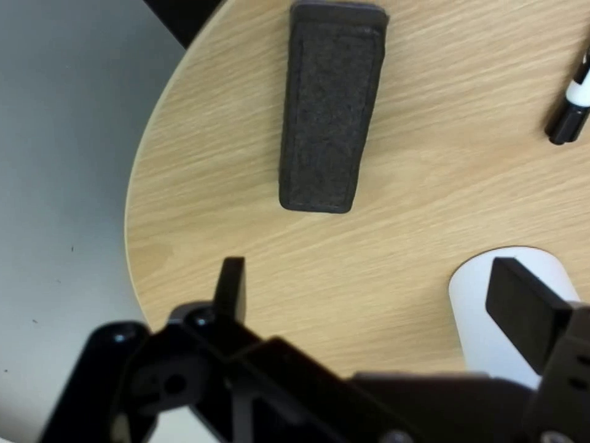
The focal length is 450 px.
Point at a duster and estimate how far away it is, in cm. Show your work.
Pixel: (330, 117)
Opposite edges: (284, 103), (373, 110)
Size in pixels = sqrt((373 - 284)^2 + (110 - 103)^2) = 89 px
Physical size ≈ 5.0 cm
Depth = focal length * physical size / size in pixels = 450 * 5.0 / 89 = 25.3 cm
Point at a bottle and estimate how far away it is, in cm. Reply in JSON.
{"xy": [474, 313], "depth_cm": 35.4}
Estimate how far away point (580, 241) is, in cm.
34.8
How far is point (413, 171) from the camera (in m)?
0.31
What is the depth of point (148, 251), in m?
0.37
